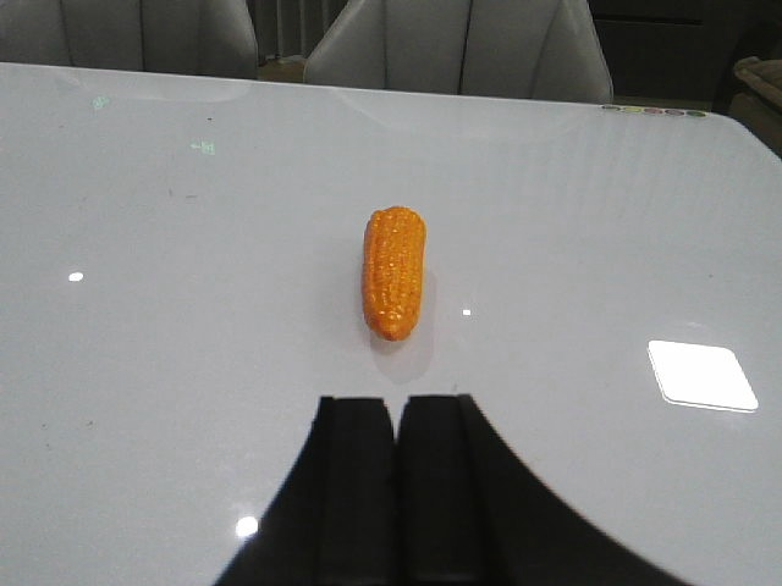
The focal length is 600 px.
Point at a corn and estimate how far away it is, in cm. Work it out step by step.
Pixel: (394, 270)
Edge pixels: (363, 272), (424, 275)
Size in pixels = √((424 - 363)² + (275 - 272)²) = 61 px
True size ≈ 4.1 cm
Distance = focal length · true size / size in pixels = 600 · 4.1 / 61 = 40.3 cm
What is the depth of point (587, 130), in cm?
77.7
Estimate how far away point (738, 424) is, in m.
0.343
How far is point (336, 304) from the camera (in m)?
0.426
